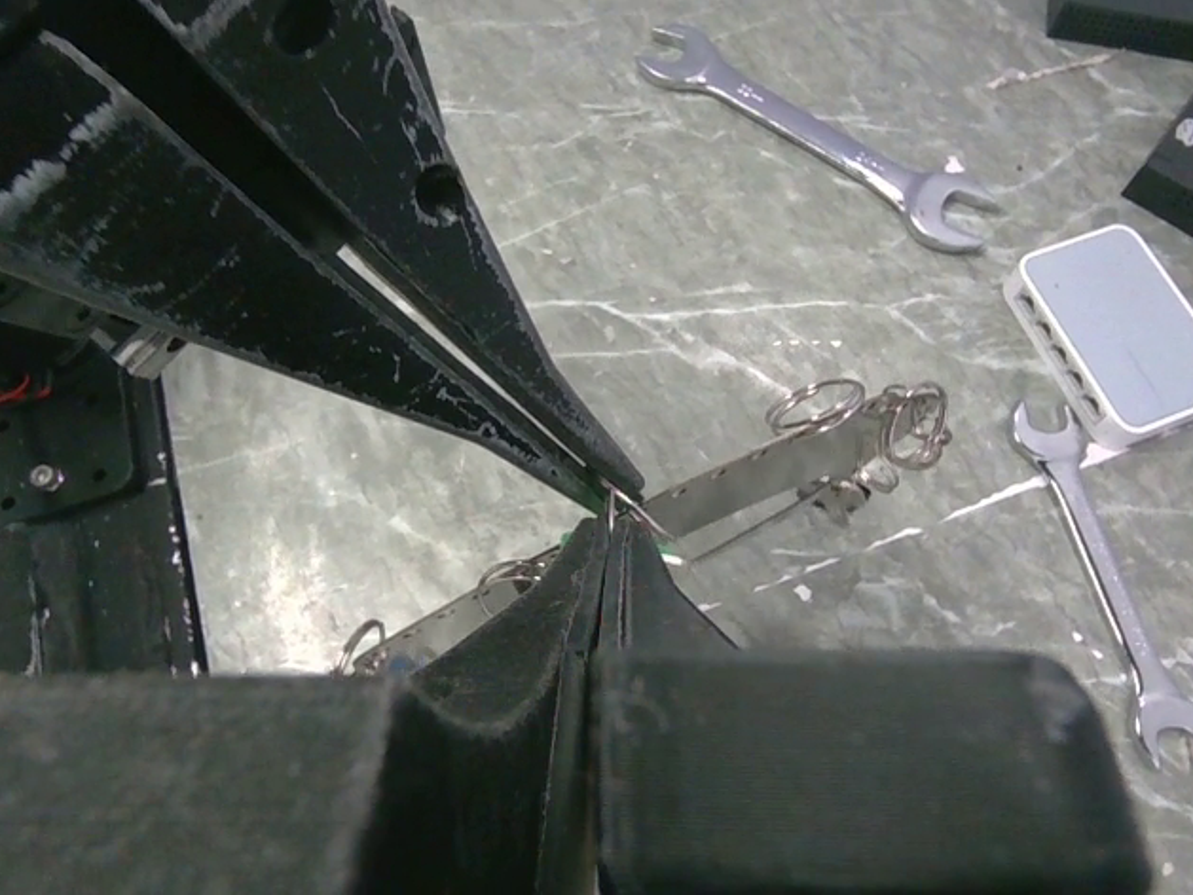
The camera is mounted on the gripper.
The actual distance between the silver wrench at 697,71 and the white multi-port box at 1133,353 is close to 28.0 centimeters.
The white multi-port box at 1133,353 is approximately 7.5 centimeters in width.
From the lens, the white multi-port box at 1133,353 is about 39.1 centimeters away.
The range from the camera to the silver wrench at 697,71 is 47.6 centimeters.
